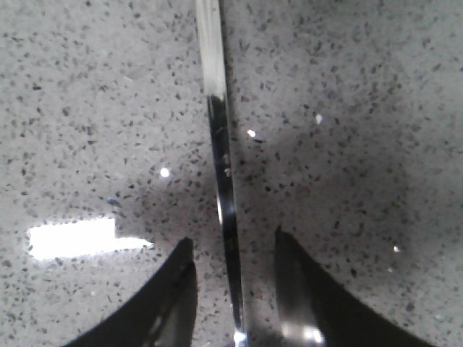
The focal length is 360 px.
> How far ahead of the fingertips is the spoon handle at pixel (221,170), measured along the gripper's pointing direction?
3.3 centimetres
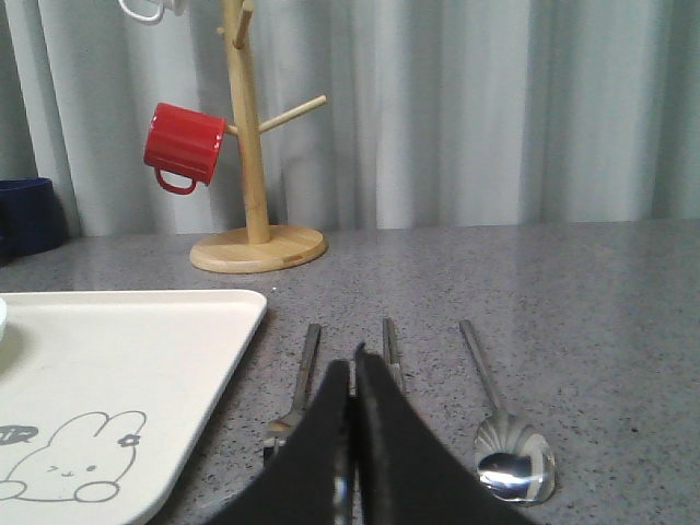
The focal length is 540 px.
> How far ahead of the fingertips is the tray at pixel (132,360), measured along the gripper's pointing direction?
22.6 centimetres
